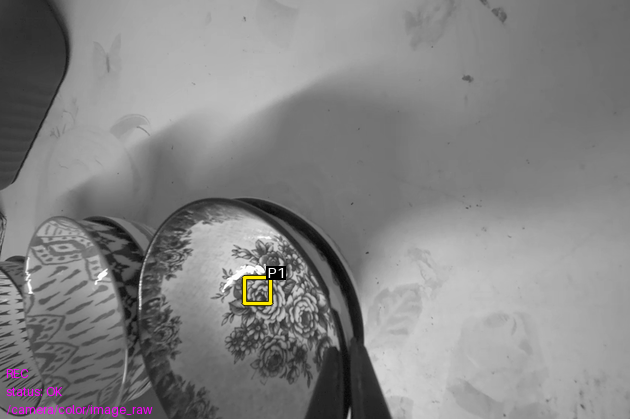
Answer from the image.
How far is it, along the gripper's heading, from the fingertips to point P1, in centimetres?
5.6 cm
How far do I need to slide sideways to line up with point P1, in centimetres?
Left: 5.2 cm
